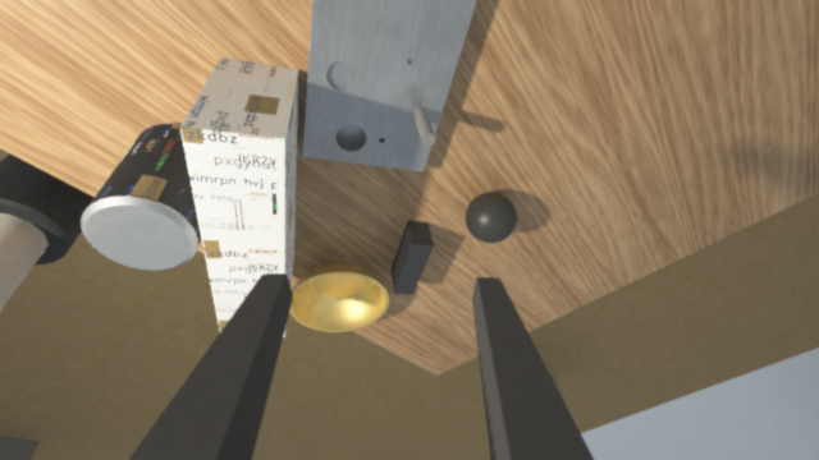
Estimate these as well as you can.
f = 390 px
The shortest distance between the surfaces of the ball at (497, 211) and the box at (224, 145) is 18.2 cm.
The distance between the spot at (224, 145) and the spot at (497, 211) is 26.5 cm.
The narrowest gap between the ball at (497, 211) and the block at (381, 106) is 7.0 cm.
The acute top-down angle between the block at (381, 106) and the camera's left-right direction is 76°.
